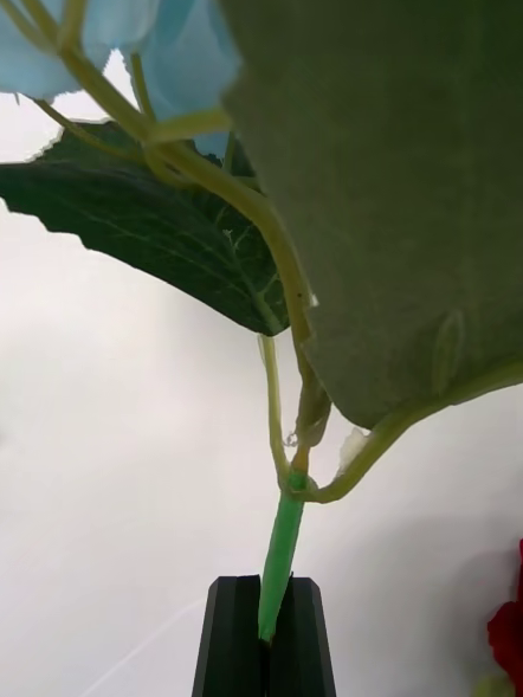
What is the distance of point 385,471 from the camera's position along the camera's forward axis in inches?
8.84

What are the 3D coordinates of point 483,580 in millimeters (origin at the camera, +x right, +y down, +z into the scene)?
(109, 114, 222)

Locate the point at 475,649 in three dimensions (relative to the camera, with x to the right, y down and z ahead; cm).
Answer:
(10.4, 14.6, 21.9)

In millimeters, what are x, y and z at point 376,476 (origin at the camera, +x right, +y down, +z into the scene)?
(56, 63, 224)

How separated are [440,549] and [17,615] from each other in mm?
204

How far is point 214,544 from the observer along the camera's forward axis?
0.219 meters

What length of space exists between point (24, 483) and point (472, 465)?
0.714ft

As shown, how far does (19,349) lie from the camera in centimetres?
22.5

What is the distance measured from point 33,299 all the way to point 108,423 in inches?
2.77

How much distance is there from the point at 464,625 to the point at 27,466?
8.83 inches

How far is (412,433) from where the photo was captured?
22.7 cm

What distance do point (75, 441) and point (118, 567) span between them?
0.063 m

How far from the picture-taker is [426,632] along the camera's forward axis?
21.9 centimetres

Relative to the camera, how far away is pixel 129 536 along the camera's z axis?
8.61 inches

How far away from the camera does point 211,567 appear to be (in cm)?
21.8

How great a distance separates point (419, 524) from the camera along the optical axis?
0.731 ft

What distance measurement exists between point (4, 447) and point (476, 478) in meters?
0.230

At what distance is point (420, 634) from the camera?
219mm
